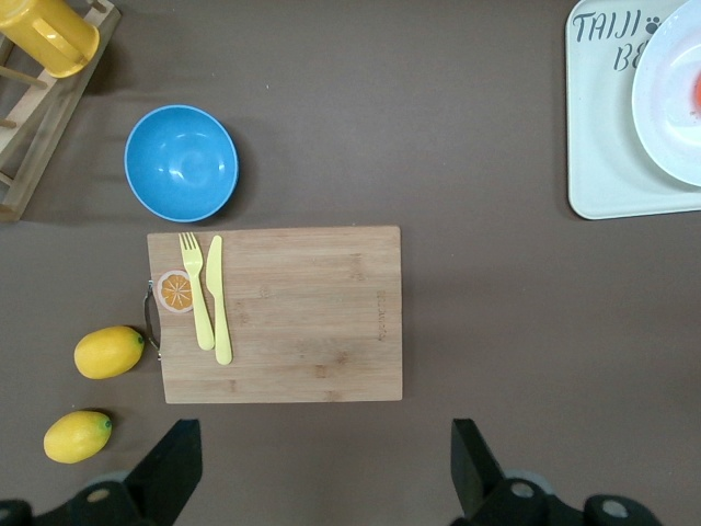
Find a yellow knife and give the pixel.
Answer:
(219,298)

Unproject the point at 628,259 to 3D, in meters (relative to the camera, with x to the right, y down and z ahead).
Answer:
(0.359, -0.011, 0.551)

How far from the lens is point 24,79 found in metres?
0.462

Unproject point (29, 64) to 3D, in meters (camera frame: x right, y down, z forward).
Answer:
(-0.409, -0.256, 0.530)

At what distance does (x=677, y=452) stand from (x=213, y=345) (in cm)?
65.8

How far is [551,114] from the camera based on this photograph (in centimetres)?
52.6

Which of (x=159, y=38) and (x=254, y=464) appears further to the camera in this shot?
(x=254, y=464)

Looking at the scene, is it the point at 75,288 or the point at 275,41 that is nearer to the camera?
the point at 275,41

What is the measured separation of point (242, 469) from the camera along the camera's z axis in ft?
2.001

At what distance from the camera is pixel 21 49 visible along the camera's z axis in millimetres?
528

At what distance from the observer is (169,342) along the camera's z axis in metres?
0.569

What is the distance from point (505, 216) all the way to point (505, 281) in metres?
0.085

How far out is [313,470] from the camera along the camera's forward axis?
23.92 inches

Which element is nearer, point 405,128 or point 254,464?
point 405,128

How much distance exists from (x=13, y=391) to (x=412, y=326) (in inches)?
22.54

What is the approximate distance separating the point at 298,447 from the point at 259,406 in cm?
8.3

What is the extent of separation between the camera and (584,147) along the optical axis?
0.530 metres

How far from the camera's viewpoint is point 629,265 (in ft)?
1.811
